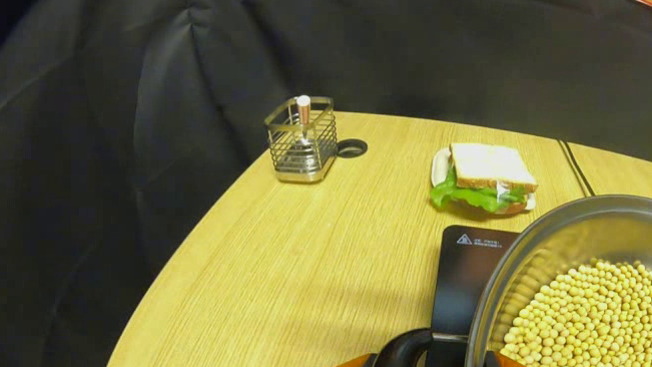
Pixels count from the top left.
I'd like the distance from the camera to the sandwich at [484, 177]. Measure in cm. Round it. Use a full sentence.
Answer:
The depth of the sandwich at [484, 177] is 36 cm.
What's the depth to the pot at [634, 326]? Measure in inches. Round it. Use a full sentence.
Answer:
The z-distance from the camera to the pot at [634, 326] is 5 in.
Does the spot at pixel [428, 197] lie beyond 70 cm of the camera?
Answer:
No.
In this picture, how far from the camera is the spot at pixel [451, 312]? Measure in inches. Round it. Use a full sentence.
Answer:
Looking through the camera, the spot at pixel [451, 312] is about 8 in away.
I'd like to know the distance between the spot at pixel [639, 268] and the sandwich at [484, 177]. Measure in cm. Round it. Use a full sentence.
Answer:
The spot at pixel [639, 268] and the sandwich at [484, 177] are 23 cm apart.
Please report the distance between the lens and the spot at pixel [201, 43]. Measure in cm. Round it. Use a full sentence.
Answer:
Measured from the camera, the spot at pixel [201, 43] is 58 cm away.
